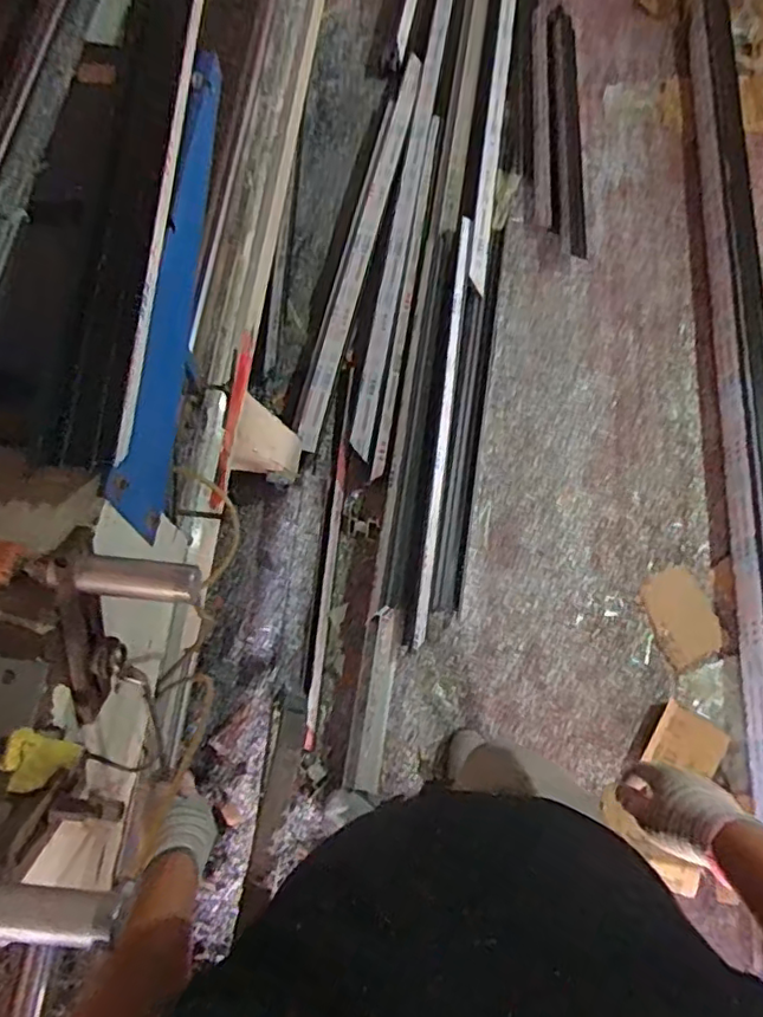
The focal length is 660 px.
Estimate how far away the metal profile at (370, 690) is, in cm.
145.4
